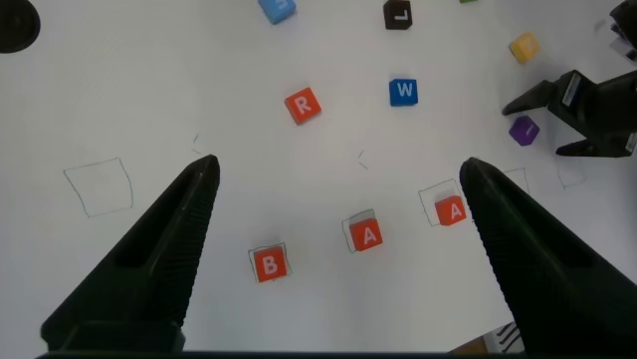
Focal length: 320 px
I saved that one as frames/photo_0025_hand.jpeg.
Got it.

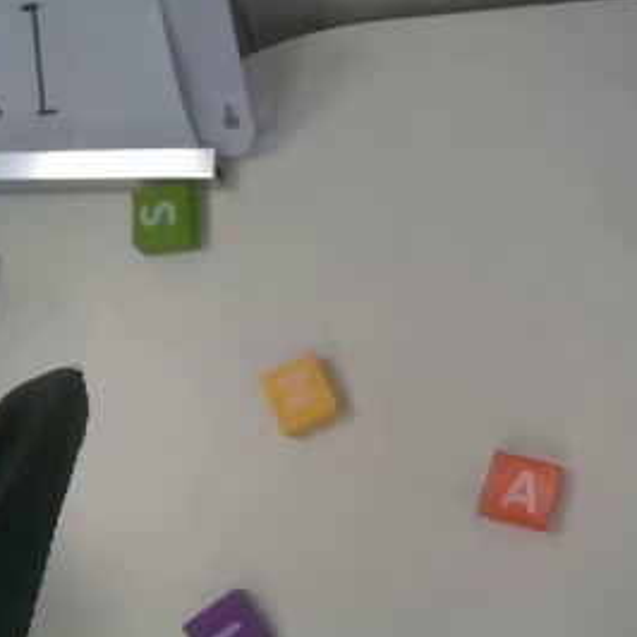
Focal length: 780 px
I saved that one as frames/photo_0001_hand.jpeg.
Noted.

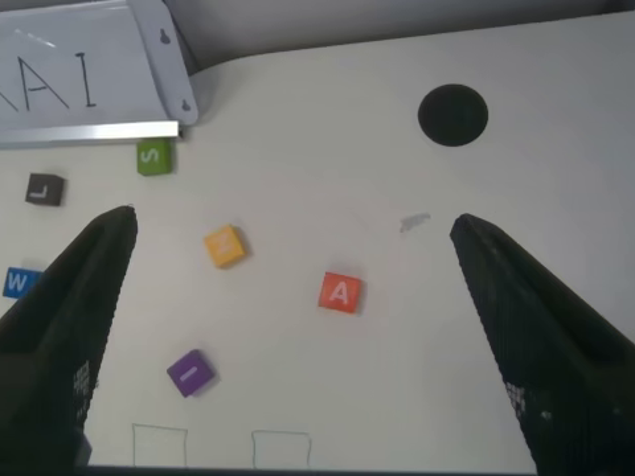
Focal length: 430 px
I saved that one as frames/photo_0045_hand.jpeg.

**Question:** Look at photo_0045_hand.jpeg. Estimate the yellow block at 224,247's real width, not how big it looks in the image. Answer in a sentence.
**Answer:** To fit around the yellow block at 224,247, the fingers should spread 2.9 centimetres.

